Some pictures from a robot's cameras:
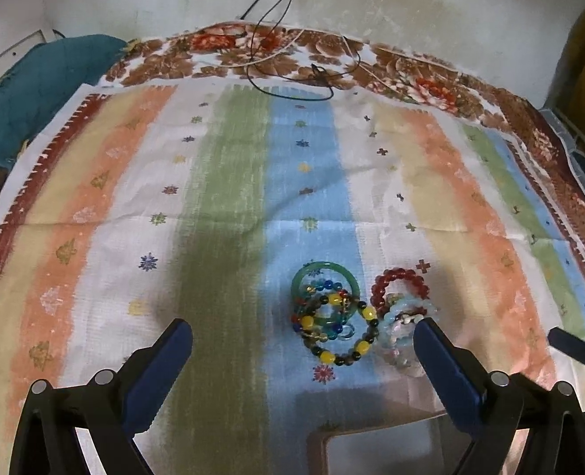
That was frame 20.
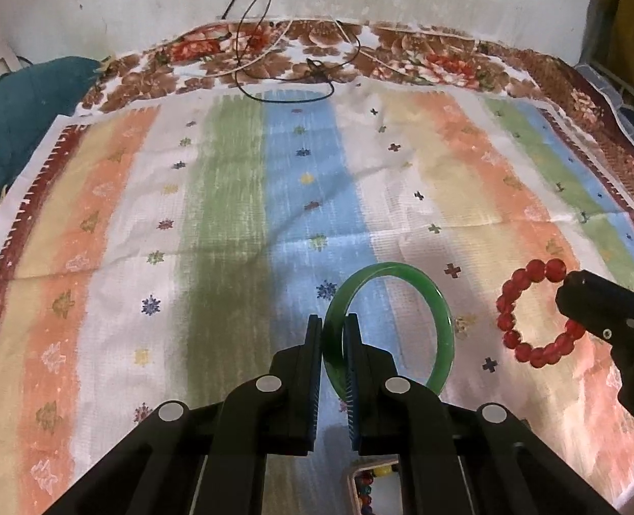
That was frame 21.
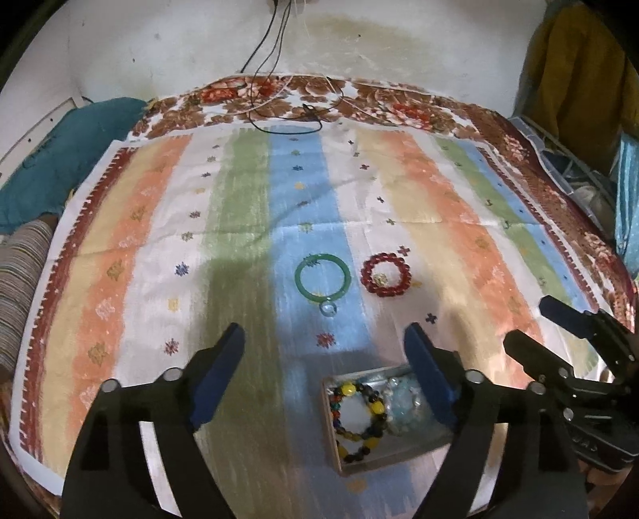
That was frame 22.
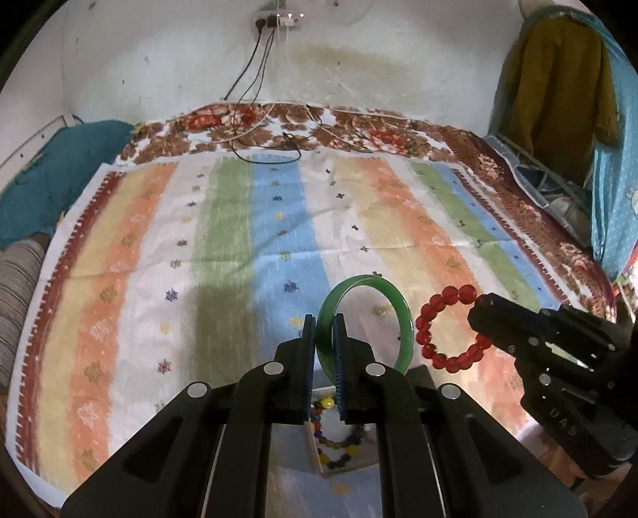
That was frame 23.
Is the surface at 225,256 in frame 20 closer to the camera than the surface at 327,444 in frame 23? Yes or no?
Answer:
no
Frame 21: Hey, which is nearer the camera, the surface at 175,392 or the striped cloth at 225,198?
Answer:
the surface at 175,392
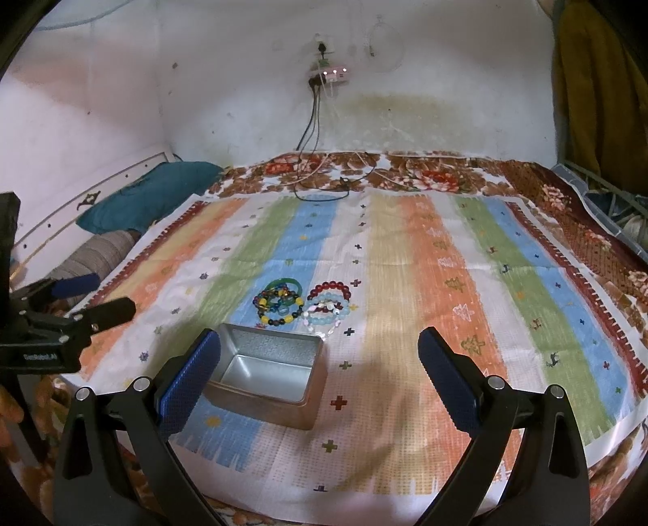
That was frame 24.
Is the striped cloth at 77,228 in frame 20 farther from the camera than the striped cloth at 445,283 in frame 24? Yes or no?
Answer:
no
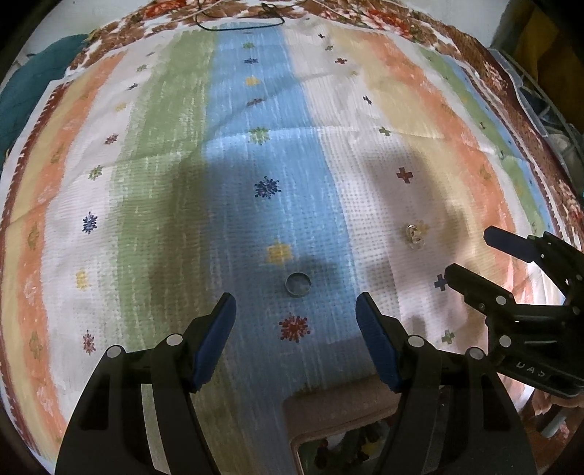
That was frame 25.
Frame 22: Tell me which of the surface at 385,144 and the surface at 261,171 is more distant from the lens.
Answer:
the surface at 385,144
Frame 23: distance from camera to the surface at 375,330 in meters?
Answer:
about 0.336 m
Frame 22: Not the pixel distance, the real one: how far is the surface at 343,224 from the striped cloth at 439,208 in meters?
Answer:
about 0.215 m
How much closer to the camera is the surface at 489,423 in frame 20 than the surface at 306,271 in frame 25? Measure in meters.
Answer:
0.127 m
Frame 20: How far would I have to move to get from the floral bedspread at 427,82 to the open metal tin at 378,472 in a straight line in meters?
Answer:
about 0.925 m
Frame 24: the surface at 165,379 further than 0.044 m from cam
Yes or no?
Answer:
yes
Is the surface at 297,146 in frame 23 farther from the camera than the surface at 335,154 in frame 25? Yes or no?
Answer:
yes
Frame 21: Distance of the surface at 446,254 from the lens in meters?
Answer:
about 0.342 m
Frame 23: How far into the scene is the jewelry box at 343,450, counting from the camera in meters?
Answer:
about 0.218 m
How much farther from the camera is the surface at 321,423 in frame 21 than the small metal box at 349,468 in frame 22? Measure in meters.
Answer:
0.068 m
